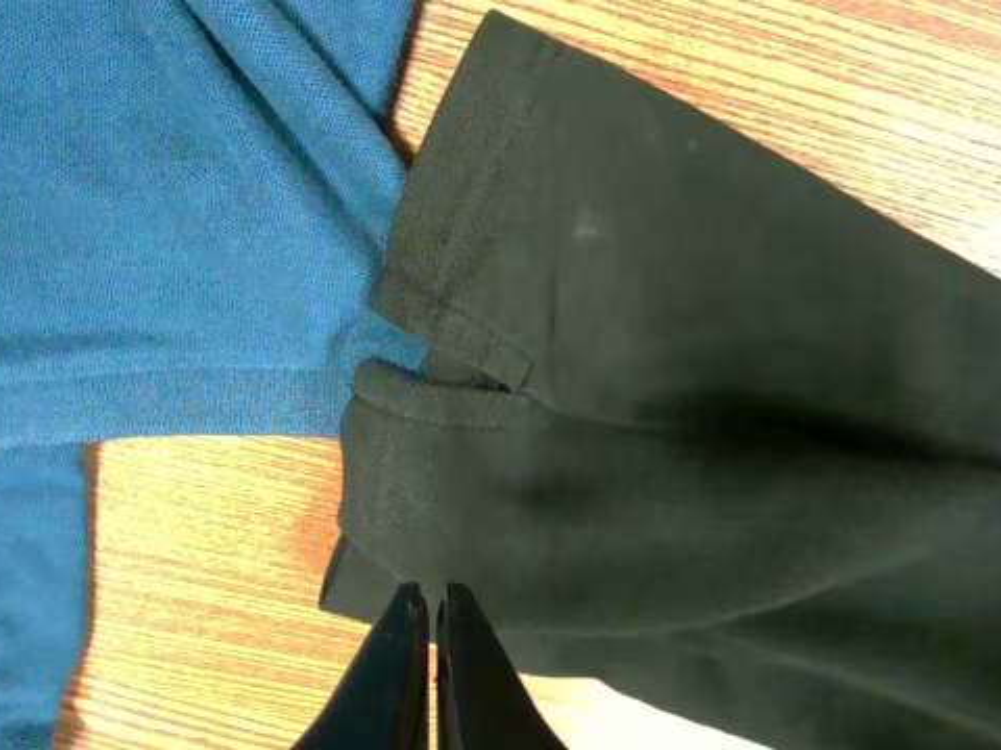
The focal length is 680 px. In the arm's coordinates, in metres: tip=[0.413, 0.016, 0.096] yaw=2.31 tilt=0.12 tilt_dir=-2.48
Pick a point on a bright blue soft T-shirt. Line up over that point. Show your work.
Bright blue soft T-shirt: pixel (88, 178)
Going straight down, the gripper lands at: (432, 384)
Offset right in the image ≈ -0.085 m
Offset up in the image ≈ 0.053 m
Image right, in the arm's axes = (cos(yaw), sin(yaw)) = (cos(2.31), sin(2.31)) = (-0.674, 0.739)
Image up, in the arm's axes = (-sin(yaw), cos(yaw)) = (-0.739, -0.674)
Move = offset right × image right + offset up × image up = -0.085 × (-0.674, 0.739) + 0.053 × (-0.739, -0.674) = (0.018, -0.099) m
Goal = tip + move = (0.413, 0.016) + (0.018, -0.099) = (0.431, -0.083) m
Length of the move = √(0.018² + (-0.099)²) = 0.101 m
Lined up to begin with (within 0.02 m)? 0.101 ≥ 0.02, so no
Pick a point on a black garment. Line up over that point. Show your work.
Black garment: pixel (737, 451)
Going straight down, the gripper lands at: (432, 384)
Offset right in the image ≈ 0.090 m
Offset up in the image ≈ -0.023 m
Image right, in the arm's axes = (cos(yaw), sin(yaw)) = (cos(2.31), sin(2.31)) = (-0.674, 0.739)
Image up, in the arm's axes = (-sin(yaw), cos(yaw)) = (-0.739, -0.674)
Move = offset right × image right + offset up × image up = 0.090 × (-0.674, 0.739) + (-0.023) × (-0.739, -0.674) = (-0.044, 0.082) m
Goal = tip + move = (0.413, 0.016) + (-0.044, 0.082) = (0.369, 0.098) m
Length of the move = √((-0.044)² + 0.082²) = 0.093 m
Lined up to begin with (within 0.02 m)? 0.093 ≥ 0.02, so no
